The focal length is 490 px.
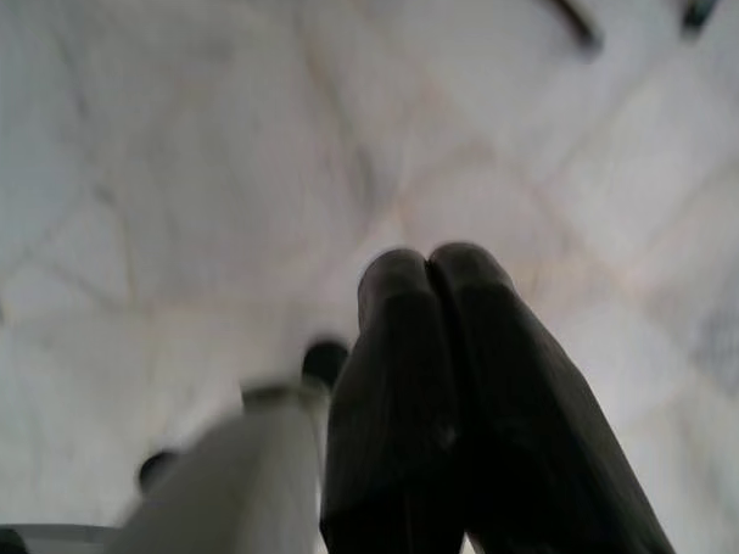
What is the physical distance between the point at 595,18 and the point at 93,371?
0.812 m

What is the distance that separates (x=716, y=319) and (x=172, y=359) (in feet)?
2.321

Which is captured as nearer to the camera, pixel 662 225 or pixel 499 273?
pixel 499 273

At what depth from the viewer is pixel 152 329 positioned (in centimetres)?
65.1

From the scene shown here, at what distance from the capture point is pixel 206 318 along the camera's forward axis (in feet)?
2.121

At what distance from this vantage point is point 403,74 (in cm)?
64.2

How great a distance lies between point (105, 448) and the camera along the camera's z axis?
0.656 m

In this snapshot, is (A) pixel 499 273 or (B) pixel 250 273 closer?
(A) pixel 499 273

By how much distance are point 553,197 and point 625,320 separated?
183mm

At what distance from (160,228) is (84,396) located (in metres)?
0.246

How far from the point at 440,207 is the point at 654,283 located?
293 mm

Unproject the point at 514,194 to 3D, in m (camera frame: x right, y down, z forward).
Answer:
(0.190, -0.108, 0.633)

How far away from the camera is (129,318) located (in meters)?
0.654

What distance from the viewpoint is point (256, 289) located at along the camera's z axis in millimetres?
643

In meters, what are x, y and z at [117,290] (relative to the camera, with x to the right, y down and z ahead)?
(-0.333, 0.017, 0.656)

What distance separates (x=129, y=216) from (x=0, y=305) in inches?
8.50

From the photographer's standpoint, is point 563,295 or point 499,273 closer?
point 499,273

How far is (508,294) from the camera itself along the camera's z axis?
73mm

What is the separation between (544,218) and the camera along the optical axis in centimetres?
63.0

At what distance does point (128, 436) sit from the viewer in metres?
0.653

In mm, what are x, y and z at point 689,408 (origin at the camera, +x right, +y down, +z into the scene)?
(411, 168, 617)
